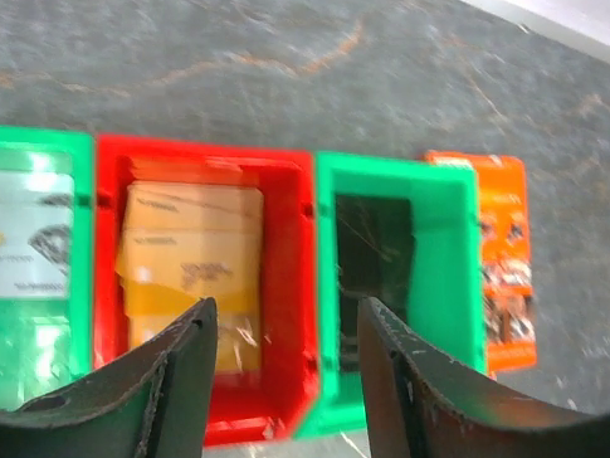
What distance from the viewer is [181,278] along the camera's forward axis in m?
0.314

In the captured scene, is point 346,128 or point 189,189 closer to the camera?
point 189,189

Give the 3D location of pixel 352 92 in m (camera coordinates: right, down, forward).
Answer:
(0.038, -0.110, 0.402)

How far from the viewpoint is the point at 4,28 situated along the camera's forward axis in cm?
30.9

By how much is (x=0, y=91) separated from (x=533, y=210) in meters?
0.440

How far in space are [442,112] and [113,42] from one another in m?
0.270

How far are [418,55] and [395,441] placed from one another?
395 mm

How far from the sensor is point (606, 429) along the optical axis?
0.038 meters

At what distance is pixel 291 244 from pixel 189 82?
0.145 m

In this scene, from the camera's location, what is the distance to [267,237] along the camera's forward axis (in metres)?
0.338

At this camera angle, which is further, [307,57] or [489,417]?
[307,57]

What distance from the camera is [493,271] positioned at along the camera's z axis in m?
0.405

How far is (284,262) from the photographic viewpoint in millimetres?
308

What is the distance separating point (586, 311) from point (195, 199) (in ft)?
1.276

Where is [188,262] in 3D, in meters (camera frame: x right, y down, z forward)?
(-0.076, 0.022, 0.317)

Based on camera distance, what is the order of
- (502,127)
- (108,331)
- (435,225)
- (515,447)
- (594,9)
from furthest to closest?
(594,9) → (502,127) → (435,225) → (108,331) → (515,447)

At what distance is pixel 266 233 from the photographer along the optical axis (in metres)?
0.341

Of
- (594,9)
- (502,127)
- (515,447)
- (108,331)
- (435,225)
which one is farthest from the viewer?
(594,9)

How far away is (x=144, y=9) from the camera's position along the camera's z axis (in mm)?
345

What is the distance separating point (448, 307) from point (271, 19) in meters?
0.253

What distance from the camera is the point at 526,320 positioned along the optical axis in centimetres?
41.3

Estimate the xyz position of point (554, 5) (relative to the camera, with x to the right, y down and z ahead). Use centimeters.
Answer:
(24.4, -21.9, 49.4)

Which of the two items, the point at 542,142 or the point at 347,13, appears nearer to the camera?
the point at 347,13
